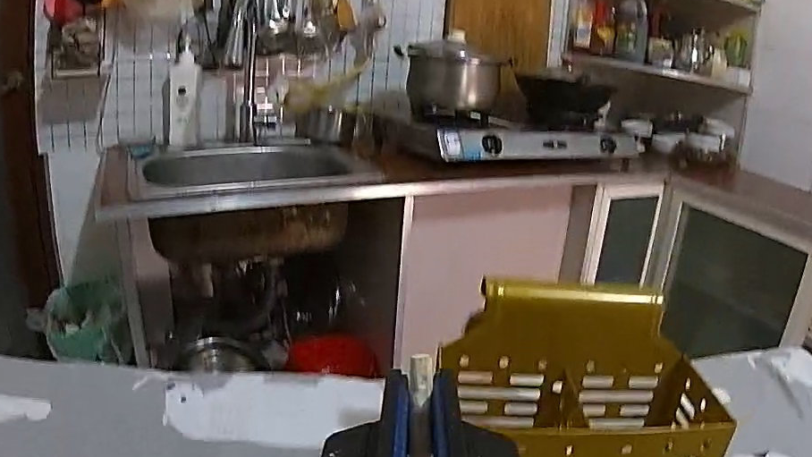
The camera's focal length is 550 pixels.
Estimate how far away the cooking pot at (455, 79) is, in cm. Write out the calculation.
Real span: about 23.4 cm
Edge pixels: (408, 71), (501, 71)
Span in pixels = 501 - 408 = 93 px
Depth = focal length * real span / span in pixels = 550 * 23.4 / 93 = 138.4 cm
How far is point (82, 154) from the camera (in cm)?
125.9
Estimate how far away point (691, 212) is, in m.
1.506
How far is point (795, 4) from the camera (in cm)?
151.3
